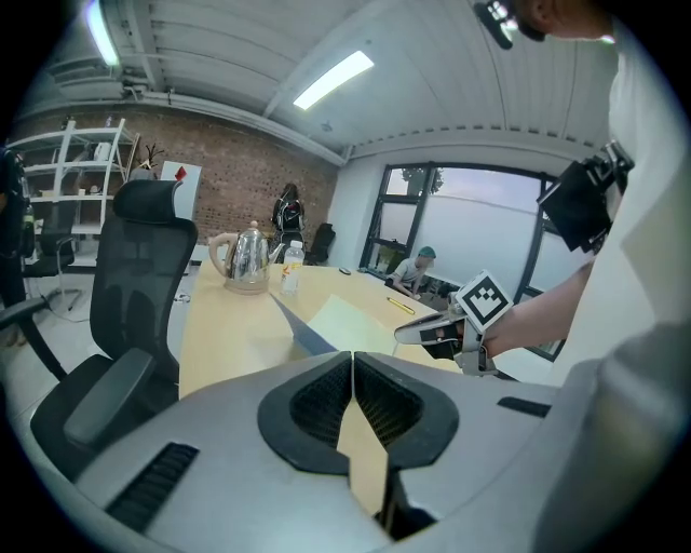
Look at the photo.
Which is more close to camera, point (225,291) or point (272,156)?
point (225,291)
How far from the camera would you say point (456,184) is (m)? Just the number.
2.02
How far does the camera sit from point (464,261) (m)? Just the number.
2.02
Point (400,244) and point (295,259): which of them is farther from the lens?
point (400,244)
Distance of point (389,188) from the lens (m)? Just the number.
2.89
Point (400,244) is how far from point (225,291) (m)? Just the number.
2.72
